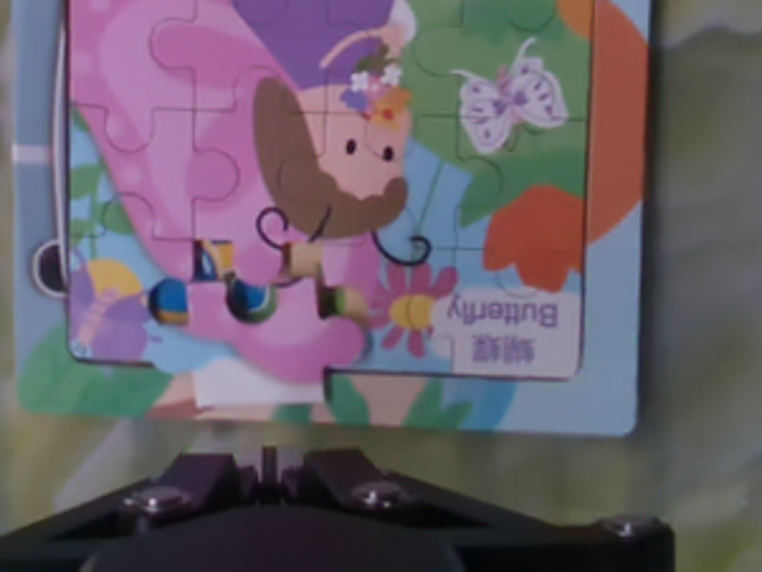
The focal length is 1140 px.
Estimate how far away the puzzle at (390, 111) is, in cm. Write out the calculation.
Actual span ≈ 14.6 cm
Edges: (18, 111), (644, 111)
Apparent span = 644 − 18 = 626 px
Distance = focal length × actual span / apparent span = 1140 × 14.6 / 626 = 26.6 cm
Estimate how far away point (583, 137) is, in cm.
26.4
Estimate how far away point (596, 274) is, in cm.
26.7
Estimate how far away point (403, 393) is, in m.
0.27
